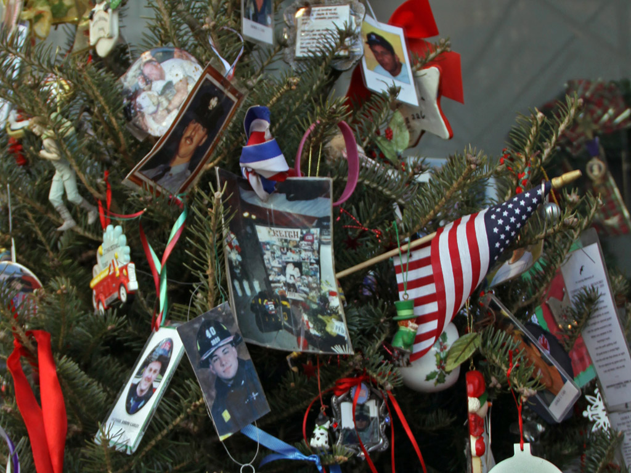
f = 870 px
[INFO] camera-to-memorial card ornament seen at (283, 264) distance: 70.4 cm.
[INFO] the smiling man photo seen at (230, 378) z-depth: 67.2 cm.
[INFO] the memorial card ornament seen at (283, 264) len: 17.1 cm.
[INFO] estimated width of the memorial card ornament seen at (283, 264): 8.6 cm.
